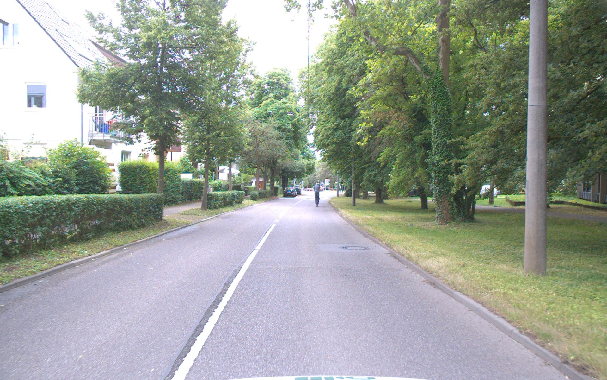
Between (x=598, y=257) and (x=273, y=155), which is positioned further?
(x=273, y=155)

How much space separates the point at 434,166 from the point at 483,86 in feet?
23.0

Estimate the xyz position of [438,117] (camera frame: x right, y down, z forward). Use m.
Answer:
(4.68, -2.37, 18.42)

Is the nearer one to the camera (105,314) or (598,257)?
(105,314)

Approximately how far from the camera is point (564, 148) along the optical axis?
11893 millimetres

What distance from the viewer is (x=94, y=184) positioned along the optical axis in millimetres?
20759

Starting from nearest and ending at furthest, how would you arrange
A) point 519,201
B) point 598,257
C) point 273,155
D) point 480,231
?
point 598,257, point 480,231, point 519,201, point 273,155

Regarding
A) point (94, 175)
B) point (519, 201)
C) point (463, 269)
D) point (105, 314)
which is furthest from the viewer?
point (519, 201)

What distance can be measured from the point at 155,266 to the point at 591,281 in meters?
7.64

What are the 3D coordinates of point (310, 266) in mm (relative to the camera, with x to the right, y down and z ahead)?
(37, 1482, 10034)

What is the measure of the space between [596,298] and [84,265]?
8873mm

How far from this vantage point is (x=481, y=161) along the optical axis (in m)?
13.4

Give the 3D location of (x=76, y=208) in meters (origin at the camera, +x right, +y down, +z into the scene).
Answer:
(-5.26, 0.47, 11.54)

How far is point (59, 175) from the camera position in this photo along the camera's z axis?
1779 centimetres

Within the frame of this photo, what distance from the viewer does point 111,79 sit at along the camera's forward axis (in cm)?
1710

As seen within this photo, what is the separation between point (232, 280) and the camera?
27.7 feet

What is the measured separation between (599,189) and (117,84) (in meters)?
34.2

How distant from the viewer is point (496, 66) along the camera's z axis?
11399 mm

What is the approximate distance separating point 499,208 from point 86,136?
26170 millimetres

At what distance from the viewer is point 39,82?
83.6 feet

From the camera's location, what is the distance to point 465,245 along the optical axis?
1319 centimetres

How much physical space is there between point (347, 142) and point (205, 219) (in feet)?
42.9

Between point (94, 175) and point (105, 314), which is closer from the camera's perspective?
point (105, 314)
